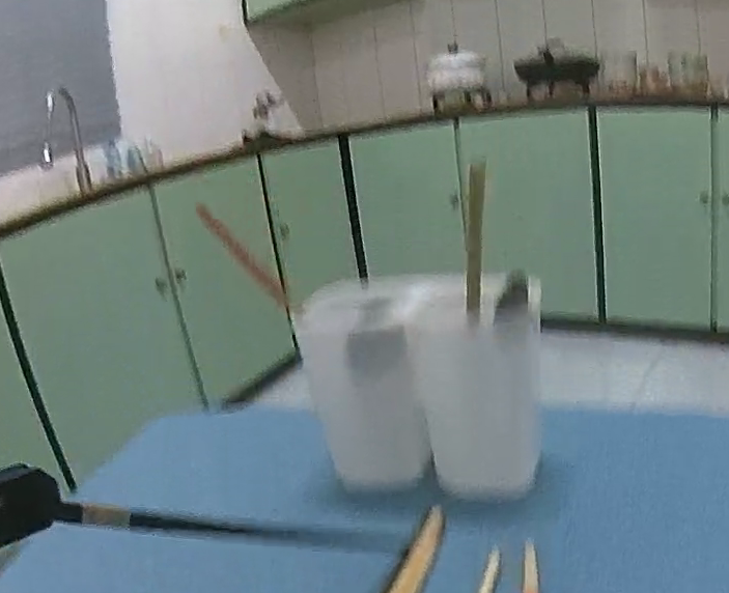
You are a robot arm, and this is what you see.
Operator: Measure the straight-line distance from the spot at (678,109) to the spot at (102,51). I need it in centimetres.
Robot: About 192.6 cm.
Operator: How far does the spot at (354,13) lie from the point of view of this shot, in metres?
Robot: It's roughly 2.782 m from the lens.
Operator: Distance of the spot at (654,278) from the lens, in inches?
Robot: It's roughly 71.9 in from the lens.
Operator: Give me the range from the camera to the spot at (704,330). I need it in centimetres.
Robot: It's about 177.4 cm away.
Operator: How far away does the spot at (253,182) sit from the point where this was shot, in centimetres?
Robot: Estimated at 202.4 cm.
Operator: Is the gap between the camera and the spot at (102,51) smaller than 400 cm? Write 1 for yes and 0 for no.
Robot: 1
